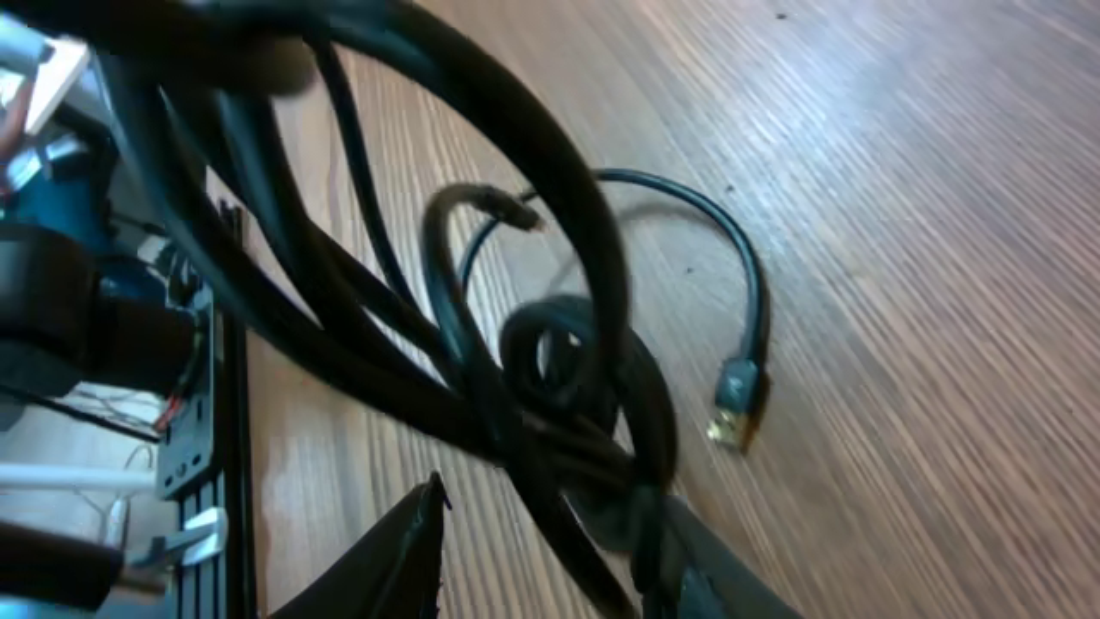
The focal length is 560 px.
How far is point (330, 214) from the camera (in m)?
0.407
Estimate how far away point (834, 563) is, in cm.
17.7
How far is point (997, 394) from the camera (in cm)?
16.7
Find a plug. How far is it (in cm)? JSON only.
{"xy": [743, 380], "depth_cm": 20.7}
